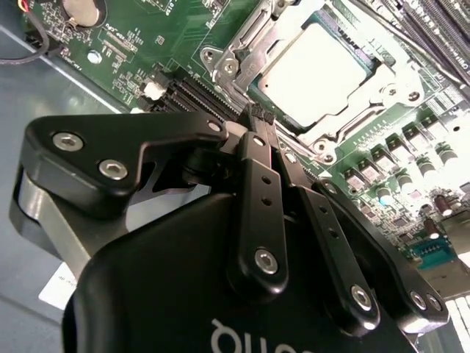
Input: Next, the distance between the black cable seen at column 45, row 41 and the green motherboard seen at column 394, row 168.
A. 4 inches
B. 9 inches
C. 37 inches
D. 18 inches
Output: B. 9 inches
